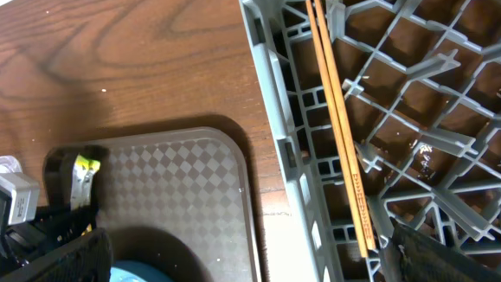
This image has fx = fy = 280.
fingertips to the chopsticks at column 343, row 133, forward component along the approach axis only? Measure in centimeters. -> 16.3
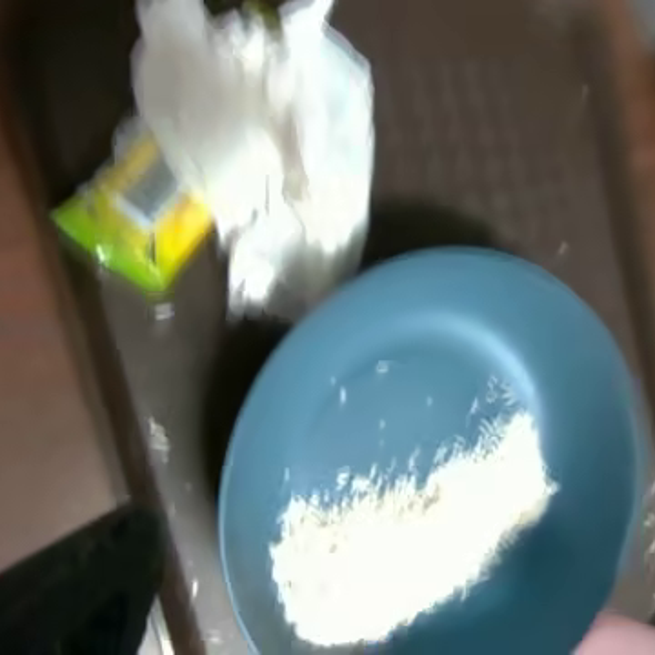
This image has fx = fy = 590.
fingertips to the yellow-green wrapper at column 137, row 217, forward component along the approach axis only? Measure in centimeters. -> 13.9
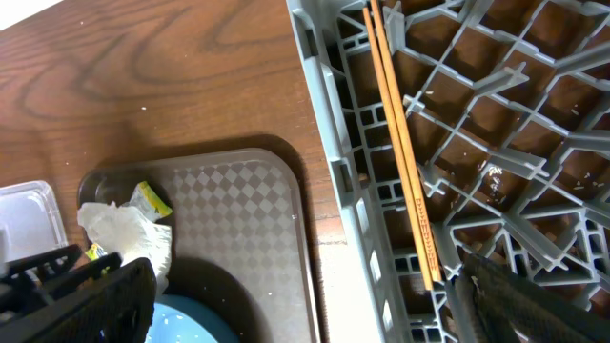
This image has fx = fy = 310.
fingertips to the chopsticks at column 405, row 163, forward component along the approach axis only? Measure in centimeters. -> 15.9
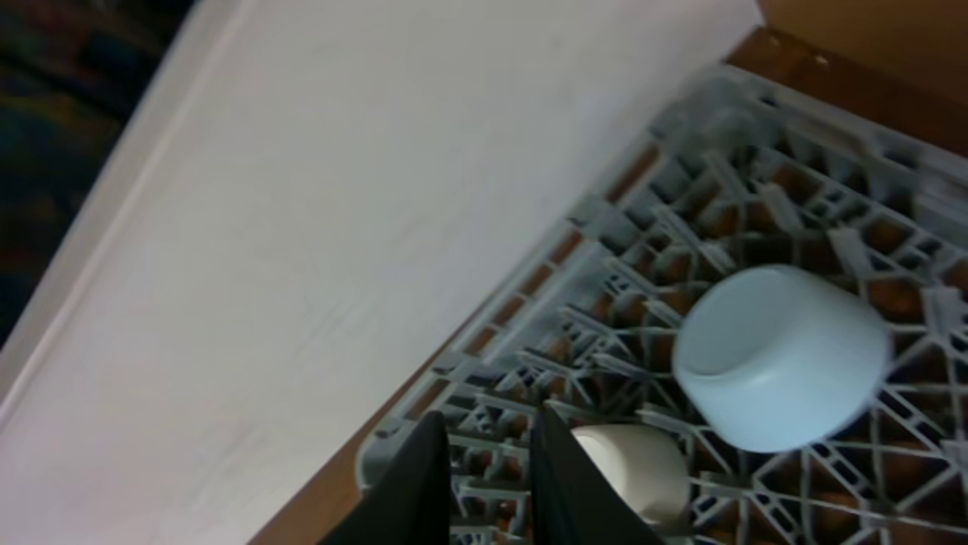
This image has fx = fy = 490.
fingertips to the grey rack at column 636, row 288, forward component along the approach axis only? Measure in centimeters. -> 32.3
